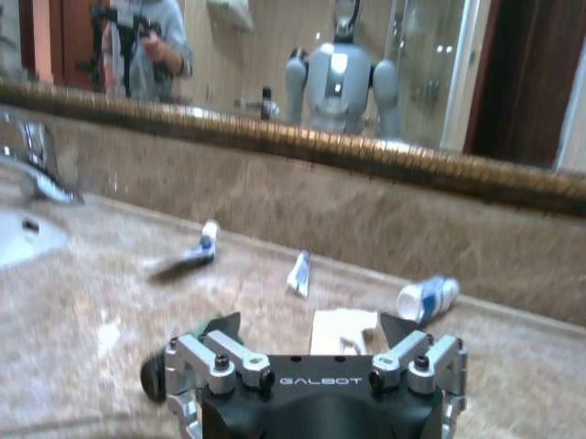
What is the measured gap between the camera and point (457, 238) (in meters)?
0.50

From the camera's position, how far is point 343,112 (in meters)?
1.28

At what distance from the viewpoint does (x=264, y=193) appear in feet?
1.90

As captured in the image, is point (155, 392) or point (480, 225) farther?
point (480, 225)

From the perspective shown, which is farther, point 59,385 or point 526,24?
point 526,24

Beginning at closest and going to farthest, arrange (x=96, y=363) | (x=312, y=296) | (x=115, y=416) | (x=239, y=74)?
1. (x=115, y=416)
2. (x=96, y=363)
3. (x=312, y=296)
4. (x=239, y=74)

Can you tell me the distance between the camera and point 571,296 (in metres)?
0.47

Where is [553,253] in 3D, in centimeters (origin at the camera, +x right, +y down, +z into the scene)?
(40.7, 3.3, 46.7)

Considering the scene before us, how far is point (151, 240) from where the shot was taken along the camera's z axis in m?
0.52

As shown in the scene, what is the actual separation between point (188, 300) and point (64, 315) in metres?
0.12

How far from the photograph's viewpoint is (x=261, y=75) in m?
2.88

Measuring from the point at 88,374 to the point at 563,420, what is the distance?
1.422 ft

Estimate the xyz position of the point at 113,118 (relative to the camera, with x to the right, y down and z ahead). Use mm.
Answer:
(-392, -174, 646)

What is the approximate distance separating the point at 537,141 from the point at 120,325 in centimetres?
140.1

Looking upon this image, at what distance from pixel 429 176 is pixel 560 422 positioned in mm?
292

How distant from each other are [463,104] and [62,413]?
80.79 inches

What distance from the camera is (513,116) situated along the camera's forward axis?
4.271 feet

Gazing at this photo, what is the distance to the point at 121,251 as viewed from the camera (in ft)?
1.52

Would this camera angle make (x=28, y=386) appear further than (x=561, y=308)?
No

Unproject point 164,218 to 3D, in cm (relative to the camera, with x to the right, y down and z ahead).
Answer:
(-27.6, -1.2, 63.3)

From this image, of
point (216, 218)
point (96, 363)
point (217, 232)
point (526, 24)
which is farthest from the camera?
point (526, 24)

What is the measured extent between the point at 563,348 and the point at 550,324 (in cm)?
6.8

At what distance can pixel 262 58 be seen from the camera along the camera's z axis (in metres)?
2.87
